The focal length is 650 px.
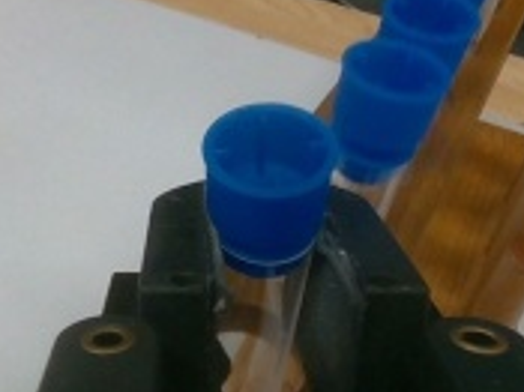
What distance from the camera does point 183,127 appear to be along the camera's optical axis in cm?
29.2

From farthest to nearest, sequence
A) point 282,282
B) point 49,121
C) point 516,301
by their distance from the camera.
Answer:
point 49,121 > point 516,301 > point 282,282

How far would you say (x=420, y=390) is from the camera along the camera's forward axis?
0.236ft

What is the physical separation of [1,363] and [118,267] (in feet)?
0.17

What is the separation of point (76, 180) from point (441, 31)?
0.19 meters

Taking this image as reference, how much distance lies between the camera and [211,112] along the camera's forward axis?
0.986 ft

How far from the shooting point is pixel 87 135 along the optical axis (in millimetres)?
282

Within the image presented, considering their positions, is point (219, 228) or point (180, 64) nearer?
point (219, 228)

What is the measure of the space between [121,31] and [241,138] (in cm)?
29.3

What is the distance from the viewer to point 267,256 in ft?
0.26

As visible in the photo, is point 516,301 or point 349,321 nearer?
point 349,321

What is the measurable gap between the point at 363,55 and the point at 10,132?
23.0 cm

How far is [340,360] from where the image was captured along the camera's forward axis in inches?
3.19

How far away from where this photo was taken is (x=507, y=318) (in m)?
0.15

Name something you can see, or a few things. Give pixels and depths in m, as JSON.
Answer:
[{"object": "wooden rack", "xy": [513, 240], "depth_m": 0.150}]

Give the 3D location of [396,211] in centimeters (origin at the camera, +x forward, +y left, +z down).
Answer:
(10.6, -2.1, 0.2)

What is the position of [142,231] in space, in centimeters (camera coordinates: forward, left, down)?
(24.2, 4.6, 1.4)

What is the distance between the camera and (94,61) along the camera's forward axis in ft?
1.07
